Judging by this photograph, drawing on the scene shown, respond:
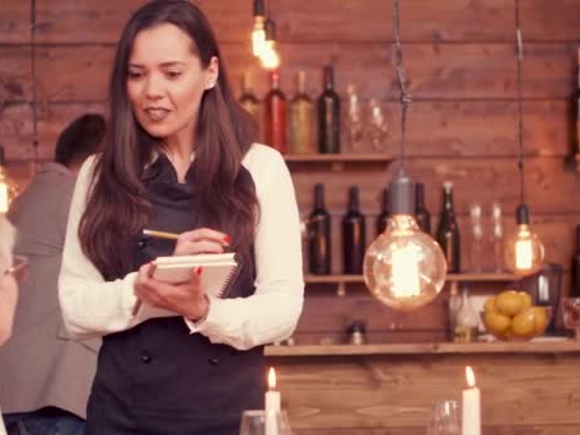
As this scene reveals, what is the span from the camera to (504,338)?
4254 mm

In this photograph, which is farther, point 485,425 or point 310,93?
point 310,93

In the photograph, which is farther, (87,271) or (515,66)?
(515,66)

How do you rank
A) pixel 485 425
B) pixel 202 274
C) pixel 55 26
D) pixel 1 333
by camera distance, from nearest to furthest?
1. pixel 1 333
2. pixel 202 274
3. pixel 485 425
4. pixel 55 26

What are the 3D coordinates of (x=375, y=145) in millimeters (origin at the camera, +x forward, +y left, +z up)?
(5547, -362, 303)

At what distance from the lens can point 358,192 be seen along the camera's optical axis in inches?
219

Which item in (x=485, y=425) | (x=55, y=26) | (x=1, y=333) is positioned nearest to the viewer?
(x=1, y=333)

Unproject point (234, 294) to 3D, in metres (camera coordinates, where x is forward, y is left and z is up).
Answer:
(2.28, 0.10, -0.13)

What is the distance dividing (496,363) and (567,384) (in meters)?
0.22

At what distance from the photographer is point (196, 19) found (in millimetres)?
2328

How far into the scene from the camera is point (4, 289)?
1720mm

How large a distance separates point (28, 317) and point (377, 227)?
7.78 feet

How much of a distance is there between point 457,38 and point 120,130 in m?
3.59

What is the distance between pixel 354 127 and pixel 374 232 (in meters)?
0.48

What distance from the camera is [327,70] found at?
18.2ft

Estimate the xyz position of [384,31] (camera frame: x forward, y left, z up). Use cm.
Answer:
(570, -41, 81)

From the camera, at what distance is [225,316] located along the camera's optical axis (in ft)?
7.07

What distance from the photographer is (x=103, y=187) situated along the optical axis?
231 cm

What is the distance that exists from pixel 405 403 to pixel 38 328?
43.0 inches

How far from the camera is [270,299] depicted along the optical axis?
7.30 feet

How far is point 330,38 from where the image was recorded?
5684 millimetres

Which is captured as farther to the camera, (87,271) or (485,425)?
(485,425)

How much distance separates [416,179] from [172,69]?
3544mm
